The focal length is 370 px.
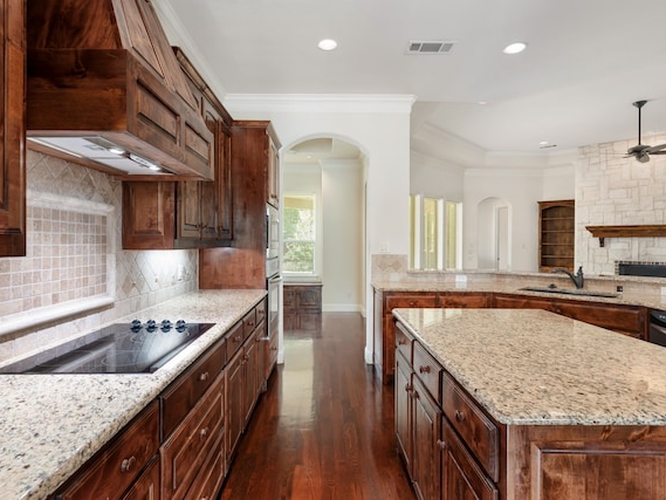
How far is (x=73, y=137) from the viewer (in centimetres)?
124

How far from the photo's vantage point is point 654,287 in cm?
332

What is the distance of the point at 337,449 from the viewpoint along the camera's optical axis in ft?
8.14

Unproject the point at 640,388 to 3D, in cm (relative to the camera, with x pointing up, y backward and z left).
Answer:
(-41, -112, -92)

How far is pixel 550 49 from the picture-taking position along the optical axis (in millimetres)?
3149

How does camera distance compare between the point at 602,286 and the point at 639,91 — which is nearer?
the point at 602,286

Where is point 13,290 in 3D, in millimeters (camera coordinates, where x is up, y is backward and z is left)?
(-157, -1389, 1228)

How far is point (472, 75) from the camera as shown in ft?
11.8

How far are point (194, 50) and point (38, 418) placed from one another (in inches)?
117

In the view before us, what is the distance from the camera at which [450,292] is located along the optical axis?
3.71 metres

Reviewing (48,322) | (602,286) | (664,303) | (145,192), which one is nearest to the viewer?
(48,322)

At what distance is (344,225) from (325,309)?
5.54 feet

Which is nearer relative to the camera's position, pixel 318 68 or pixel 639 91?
pixel 318 68

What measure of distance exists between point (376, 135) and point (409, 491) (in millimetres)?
3342

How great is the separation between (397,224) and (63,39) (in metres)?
3.41

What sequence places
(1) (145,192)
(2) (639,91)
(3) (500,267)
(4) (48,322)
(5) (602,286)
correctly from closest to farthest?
1. (4) (48,322)
2. (1) (145,192)
3. (5) (602,286)
4. (2) (639,91)
5. (3) (500,267)

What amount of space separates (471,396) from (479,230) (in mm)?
8211

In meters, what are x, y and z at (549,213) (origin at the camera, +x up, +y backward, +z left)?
(0.82, -8.45, -4.87)

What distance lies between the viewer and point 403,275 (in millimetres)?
4197

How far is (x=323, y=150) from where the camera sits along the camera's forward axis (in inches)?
249

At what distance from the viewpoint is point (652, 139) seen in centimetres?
612

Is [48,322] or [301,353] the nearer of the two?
[48,322]

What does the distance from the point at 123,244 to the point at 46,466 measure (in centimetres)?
162
